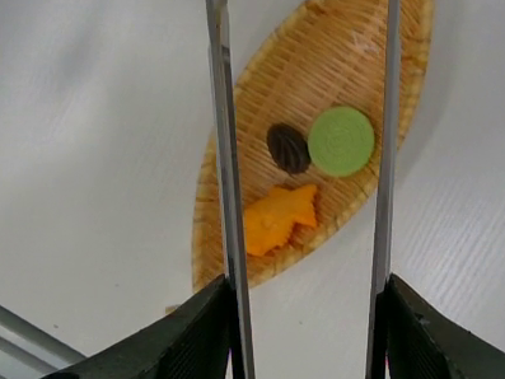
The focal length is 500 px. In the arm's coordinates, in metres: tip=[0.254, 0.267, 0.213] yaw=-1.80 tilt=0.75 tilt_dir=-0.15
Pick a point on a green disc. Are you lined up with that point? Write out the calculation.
Green disc: pixel (341, 134)
Going straight down, the gripper lands at: (329, 210)
Offset right in the picture ≈ 0.007 m
Offset up in the picture ≈ 0.049 m
Picture right, in the arm's axes = (cos(yaw), sin(yaw)) = (cos(-1.80), sin(-1.80)) = (-0.227, -0.974)
Picture up, in the arm's axes = (-sin(yaw), cos(yaw)) = (0.974, -0.227)
Move = offset right * picture right + offset up * picture up = 0.007 * (-0.227, -0.974) + 0.049 * (0.974, -0.227) = (0.046, -0.018) m
New position = tip + move = (0.254, 0.267) + (0.046, -0.018) = (0.300, 0.249) m
Distance to move = sqrt(0.046^2 + (-0.018)^2) = 0.049 m
Lined up (within 0.02 m)? 0.049 >= 0.02, so no
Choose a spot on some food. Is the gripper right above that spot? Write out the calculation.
Food: pixel (271, 219)
Going straight down, the gripper lands at: (329, 210)
Offset right in the picture ≈ -0.037 m
Offset up in the picture ≈ -0.005 m
Picture right, in the arm's axes = (cos(yaw), sin(yaw)) = (cos(-1.80), sin(-1.80)) = (-0.227, -0.974)
Picture up, in the arm's axes = (-sin(yaw), cos(yaw)) = (0.974, -0.227)
Move = offset right * picture right + offset up * picture up = -0.037 * (-0.227, -0.974) + (-0.005) * (0.974, -0.227) = (0.004, 0.037) m
New position = tip + move = (0.254, 0.267) + (0.004, 0.037) = (0.258, 0.304) m
Distance to move = sqrt(0.004^2 + 0.037^2) = 0.037 m
Lined up (within 0.02 m)? 0.037 >= 0.02, so no
